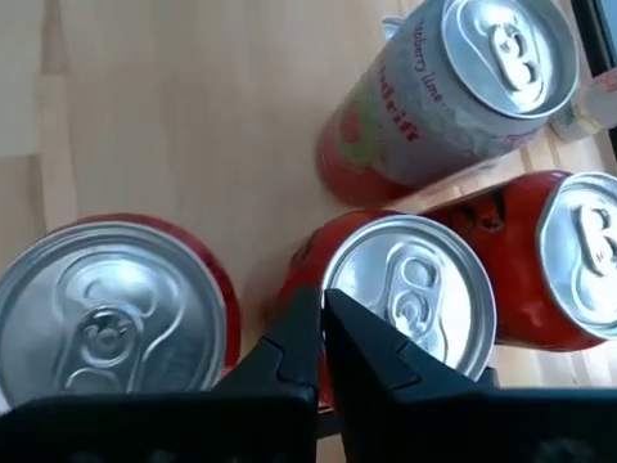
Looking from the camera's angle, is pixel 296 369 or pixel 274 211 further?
pixel 274 211

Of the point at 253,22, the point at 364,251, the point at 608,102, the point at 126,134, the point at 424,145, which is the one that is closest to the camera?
the point at 364,251

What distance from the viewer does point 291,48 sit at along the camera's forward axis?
0.26 m

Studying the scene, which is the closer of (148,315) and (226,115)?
(148,315)

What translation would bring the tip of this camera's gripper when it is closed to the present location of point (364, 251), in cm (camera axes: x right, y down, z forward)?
(0.9, -1.3, 0.7)

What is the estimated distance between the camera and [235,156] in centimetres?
23.5

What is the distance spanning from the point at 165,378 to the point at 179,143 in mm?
162

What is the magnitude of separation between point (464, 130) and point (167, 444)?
14.0cm

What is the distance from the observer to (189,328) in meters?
0.10

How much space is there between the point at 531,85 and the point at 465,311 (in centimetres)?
8.2

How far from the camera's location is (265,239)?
0.757 feet

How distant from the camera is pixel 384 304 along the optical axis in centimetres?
11.3

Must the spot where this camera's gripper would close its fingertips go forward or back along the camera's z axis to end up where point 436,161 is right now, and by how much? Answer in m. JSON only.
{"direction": "forward", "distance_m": 0.058}

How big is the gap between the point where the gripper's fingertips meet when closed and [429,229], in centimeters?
3.7

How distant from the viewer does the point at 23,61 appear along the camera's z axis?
0.35 m

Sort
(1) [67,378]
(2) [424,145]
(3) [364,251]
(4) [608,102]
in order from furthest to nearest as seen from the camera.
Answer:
(4) [608,102] > (2) [424,145] > (3) [364,251] > (1) [67,378]

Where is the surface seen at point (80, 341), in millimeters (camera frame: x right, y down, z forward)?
(-50, 24, 89)

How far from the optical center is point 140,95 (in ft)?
0.74

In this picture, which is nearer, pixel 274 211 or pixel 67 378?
pixel 67 378

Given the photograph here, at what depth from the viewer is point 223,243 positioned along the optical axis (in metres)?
0.22

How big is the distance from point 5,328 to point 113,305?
2.3cm

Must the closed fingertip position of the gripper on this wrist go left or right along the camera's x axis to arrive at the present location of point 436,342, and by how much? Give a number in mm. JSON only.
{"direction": "right", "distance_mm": 29}

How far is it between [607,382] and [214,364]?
52.3 centimetres

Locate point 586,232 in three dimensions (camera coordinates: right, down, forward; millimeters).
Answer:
(88, 0, 134)

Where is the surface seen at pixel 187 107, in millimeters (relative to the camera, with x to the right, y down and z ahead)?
(-69, -70, 232)

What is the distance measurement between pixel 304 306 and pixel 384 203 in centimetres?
14.8

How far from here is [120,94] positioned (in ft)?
0.73
